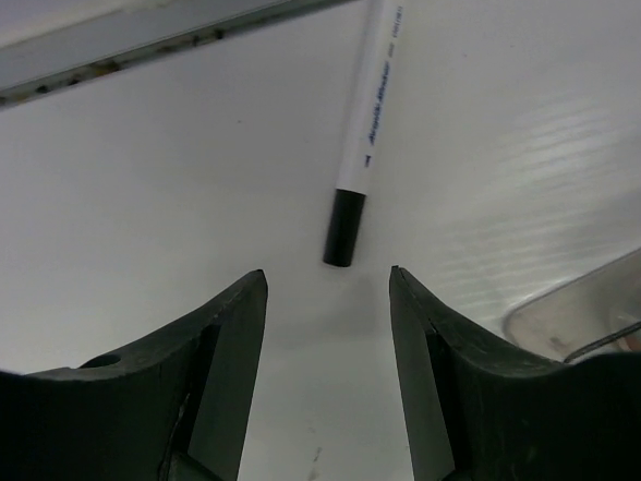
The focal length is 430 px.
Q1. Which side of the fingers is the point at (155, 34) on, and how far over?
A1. left: 8.3 cm

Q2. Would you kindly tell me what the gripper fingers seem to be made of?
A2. They seem to be made of plastic.

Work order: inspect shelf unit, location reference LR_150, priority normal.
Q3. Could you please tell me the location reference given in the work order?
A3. The location reference is LR_150.

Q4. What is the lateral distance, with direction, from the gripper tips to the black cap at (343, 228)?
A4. right: 0.6 cm

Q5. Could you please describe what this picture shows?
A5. A white marker with a black cap lies on a pale surface between two dark gripper fingers, with a long rail-like edge at the upper left and part of a light, rounded-corner container at the lower right.

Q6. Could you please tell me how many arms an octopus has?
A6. Eight arms.

